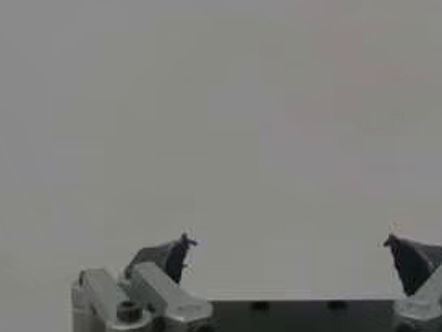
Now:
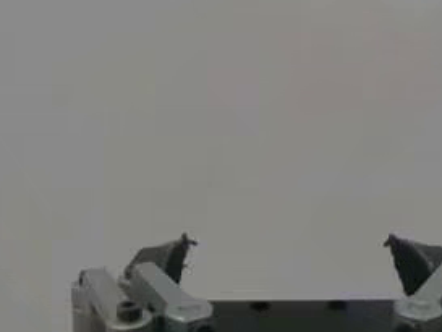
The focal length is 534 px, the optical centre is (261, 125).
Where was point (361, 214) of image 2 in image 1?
[404, 187]
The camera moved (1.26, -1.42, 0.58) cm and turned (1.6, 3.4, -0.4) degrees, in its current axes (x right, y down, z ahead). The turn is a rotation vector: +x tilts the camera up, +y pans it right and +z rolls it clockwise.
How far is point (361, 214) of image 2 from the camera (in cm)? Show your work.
Match in image 1: (404, 187)
Lens distortion: small
Corrected for the turn = (404, 187) rotated by (-1.6, -3.4, 0.4) degrees = (371, 202)
Shift in y = 202 − 214 = -12 px
Pixels from centre = 202 − 125 = 77 px
Depth = (focal length × move down − pixels from centre × move ahead) / shift = (534 × (-1.42) − 77 × 0.58) / (-12) = (-758.28 − 44.66) / (-12) = -802.94 / (-12) = 66.9 cm
